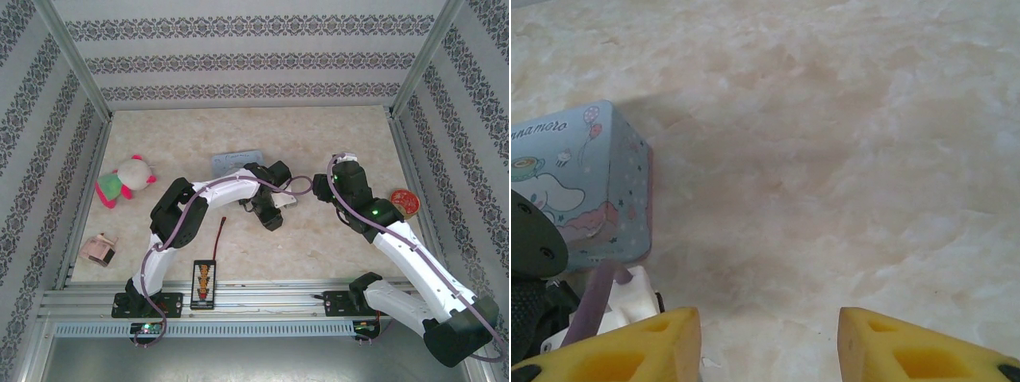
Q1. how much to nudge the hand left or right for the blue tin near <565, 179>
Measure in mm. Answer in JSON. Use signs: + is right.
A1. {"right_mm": -162}

